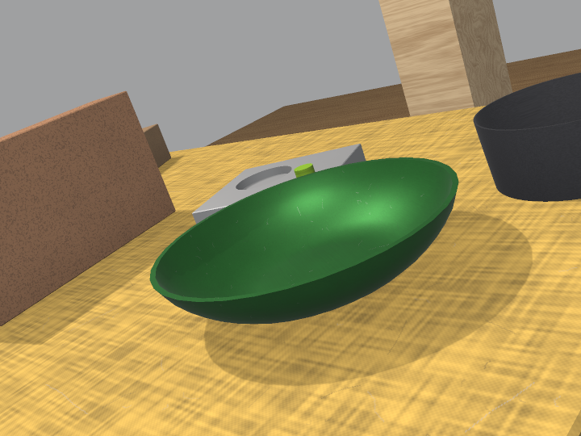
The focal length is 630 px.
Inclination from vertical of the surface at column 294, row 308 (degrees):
39°
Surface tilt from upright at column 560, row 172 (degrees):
5°
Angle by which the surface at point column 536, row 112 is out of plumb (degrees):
5°
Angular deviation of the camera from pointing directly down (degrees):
72°
